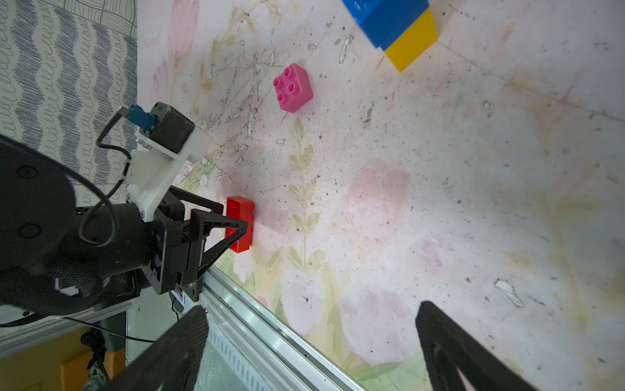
- nearest pick (the pink square brick at (293, 87), the surface at (523, 287)): surface at (523, 287)
- the surface at (69, 107) camera depth (inches): 19.3
- the surface at (230, 19) distance from lens (inches): 12.0
- the surface at (347, 315) observed depth (inches): 8.5
- the surface at (281, 155) camera distance (inches): 10.2
- spatial distance the surface at (455, 283) to the surface at (347, 315) (inches): 4.1
- Euclidean distance the pink square brick at (293, 87) to the surface at (230, 19) (inches): 7.3
